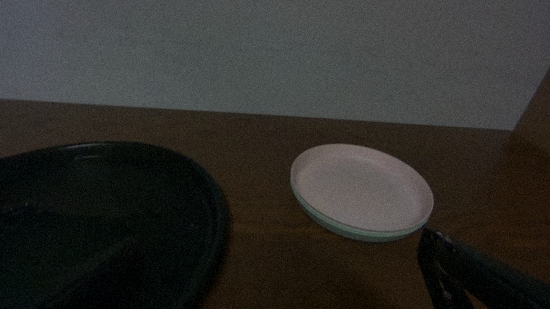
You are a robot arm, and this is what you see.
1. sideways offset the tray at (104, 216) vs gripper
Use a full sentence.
Taken left-right from the claw, the tray at (104, 216) is located 19.6 cm to the left.
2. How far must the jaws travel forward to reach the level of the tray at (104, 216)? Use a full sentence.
Projected onto the approach axis, the distance from the fingertips to the tray at (104, 216) comes to 18.9 cm.
